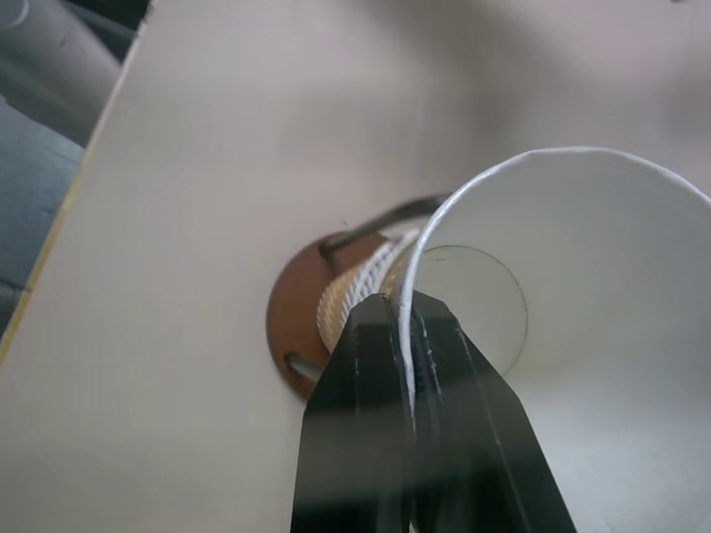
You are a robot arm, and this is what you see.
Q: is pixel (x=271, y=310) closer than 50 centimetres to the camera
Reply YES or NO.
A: YES.
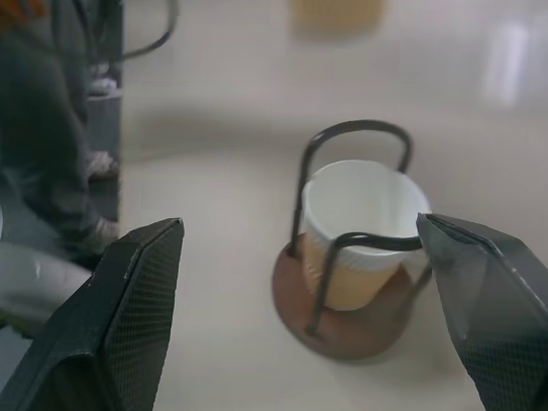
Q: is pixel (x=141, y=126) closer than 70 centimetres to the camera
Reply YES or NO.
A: YES.
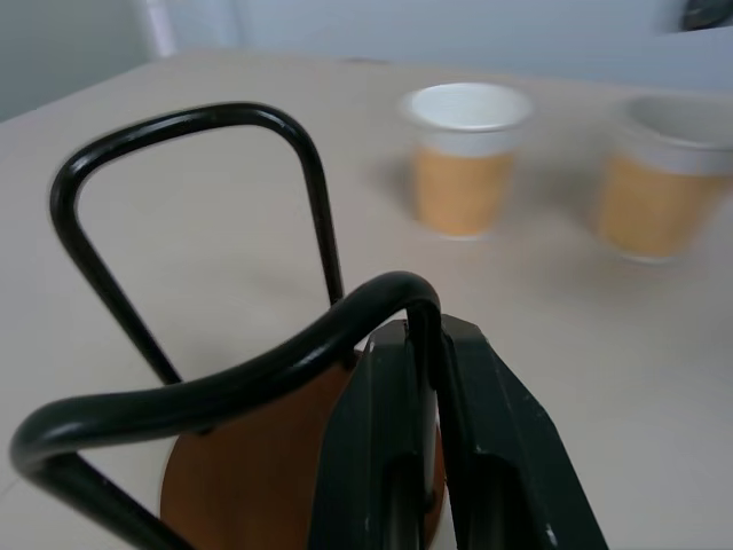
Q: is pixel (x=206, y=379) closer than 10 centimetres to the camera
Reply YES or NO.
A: YES.
